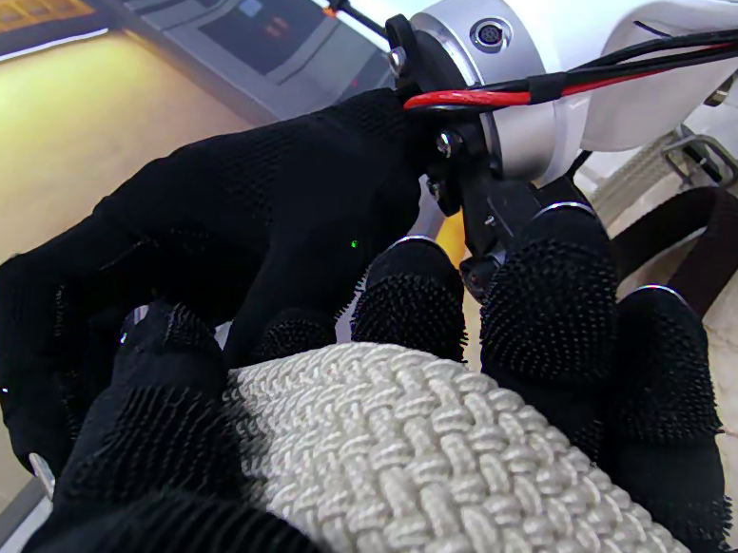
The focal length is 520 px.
In this photo, does pixel (302, 306) lie less than 9.2 inches from the point the shot was taken from?
Yes.
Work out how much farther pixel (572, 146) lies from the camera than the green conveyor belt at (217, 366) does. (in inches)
I don't see the green conveyor belt anywhere in the frame.
Do you see a woven belt anywhere?
Yes.
